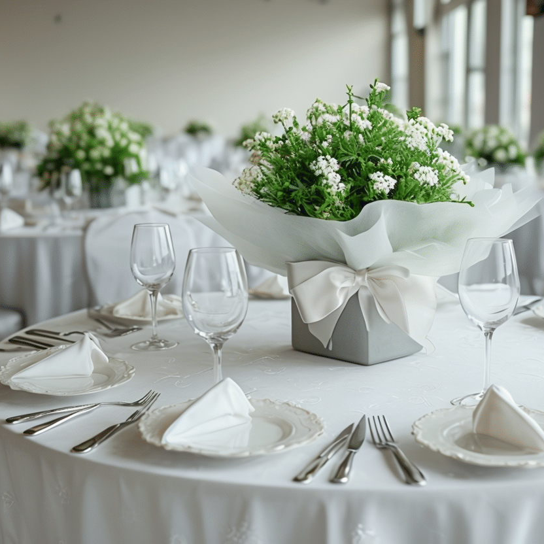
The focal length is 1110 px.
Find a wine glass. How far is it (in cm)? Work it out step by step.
Location: (486, 293)
Edge pixels: (477, 403), (493, 238)
Size in pixels = sqrt((493 - 477)^2 + (403 - 238)^2) = 166 px
Real size ≈ 21.7 cm
Distance = focal length * real size / size in pixels = 1110 * 21.7 / 166 = 145.1 cm
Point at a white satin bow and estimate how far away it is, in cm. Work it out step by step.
Location: (369, 289)
Edge pixels: (288, 288), (437, 305)
Size in pixels = sqrt((437 - 288)^2 + (305 - 288)^2) = 150 px
Real size ≈ 22.0 cm
Distance = focal length * real size / size in pixels = 1110 * 22.0 / 150 = 162.8 cm
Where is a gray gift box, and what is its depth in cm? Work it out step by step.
Location: (354, 337)
Edge pixels: (291, 330), (422, 346)
Size in pixels = sqrt((422 - 291)^2 + (346 - 330)^2) = 132 px
Real size ≈ 20.0 cm
Distance = focal length * real size / size in pixels = 1110 * 20.0 / 132 = 168.2 cm
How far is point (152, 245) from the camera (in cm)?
175.0
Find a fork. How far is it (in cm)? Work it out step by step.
Location: (77, 407)
Edge pixels: (4, 420), (155, 391)
Size in pixels = sqrt((155 - 4)^2 + (420 - 391)^2) = 154 px
Real size ≈ 20.0 cm
Distance = focal length * real size / size in pixels = 1110 * 20.0 / 154 = 144.2 cm
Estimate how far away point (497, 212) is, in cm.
164.6
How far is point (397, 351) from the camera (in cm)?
170.8
